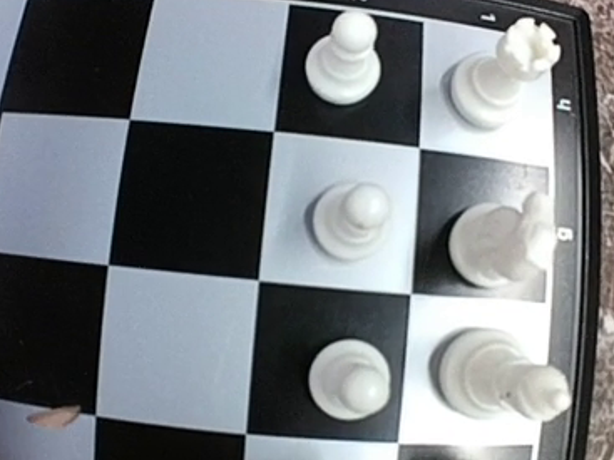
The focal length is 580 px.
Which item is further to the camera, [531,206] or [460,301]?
[460,301]

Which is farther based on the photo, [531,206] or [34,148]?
[34,148]

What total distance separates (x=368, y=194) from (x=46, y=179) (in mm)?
69

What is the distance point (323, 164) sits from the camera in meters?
0.12

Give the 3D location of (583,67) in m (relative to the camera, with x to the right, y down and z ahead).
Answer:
(0.069, -0.041, 0.129)

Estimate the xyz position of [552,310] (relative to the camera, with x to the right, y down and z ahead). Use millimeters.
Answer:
(55, 18, 119)

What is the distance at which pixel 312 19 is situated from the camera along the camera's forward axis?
125mm

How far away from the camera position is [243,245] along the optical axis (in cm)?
11.6

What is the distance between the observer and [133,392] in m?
0.11

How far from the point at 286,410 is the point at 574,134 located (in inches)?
3.58

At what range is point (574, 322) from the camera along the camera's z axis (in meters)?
0.12

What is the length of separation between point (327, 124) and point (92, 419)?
0.08 metres

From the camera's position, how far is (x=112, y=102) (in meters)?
0.12

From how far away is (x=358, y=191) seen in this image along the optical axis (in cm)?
10.6

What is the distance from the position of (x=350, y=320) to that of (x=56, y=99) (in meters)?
0.08

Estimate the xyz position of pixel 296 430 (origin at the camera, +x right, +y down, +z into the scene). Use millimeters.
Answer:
(-2, 41, 112)

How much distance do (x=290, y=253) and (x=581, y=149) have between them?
0.07 metres

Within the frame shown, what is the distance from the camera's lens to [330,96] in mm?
119

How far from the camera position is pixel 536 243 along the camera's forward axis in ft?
0.29

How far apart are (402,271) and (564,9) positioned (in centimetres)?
8.2
